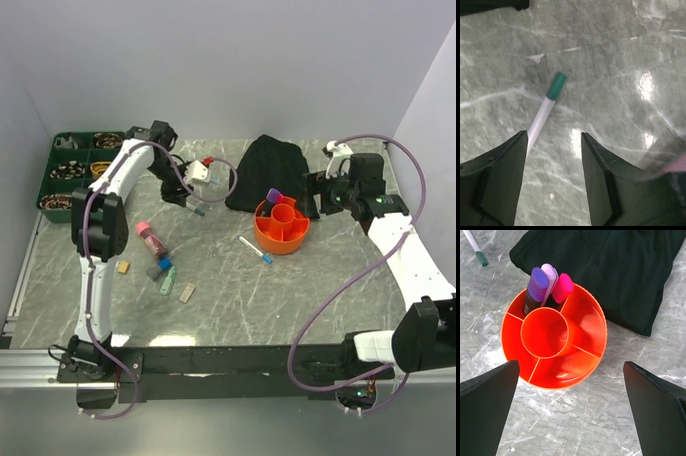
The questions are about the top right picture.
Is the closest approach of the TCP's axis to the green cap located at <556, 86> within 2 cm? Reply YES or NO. YES.
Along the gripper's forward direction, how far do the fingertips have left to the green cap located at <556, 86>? ~6.9 cm.
